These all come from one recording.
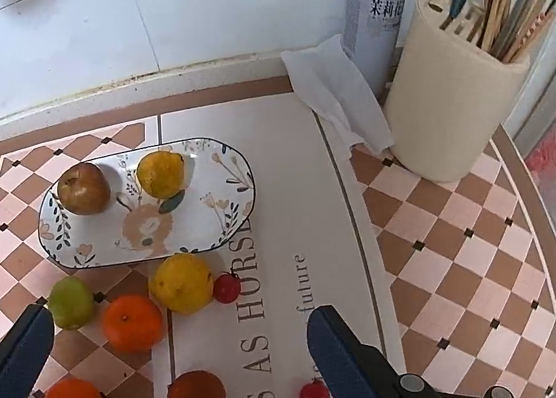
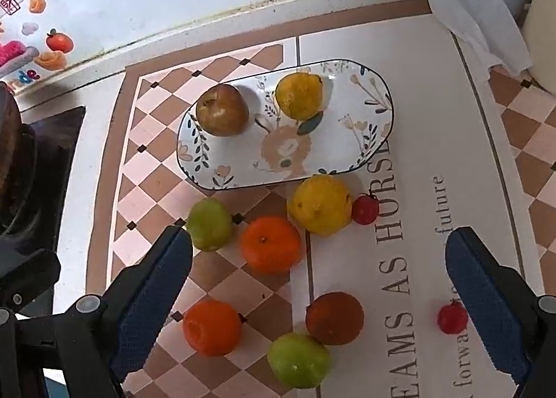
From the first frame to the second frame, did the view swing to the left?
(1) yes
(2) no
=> 1
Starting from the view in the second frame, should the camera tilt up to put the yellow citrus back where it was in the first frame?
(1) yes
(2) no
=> 1
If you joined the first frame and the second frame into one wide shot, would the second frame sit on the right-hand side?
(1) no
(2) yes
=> 1
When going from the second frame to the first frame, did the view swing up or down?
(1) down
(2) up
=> 2
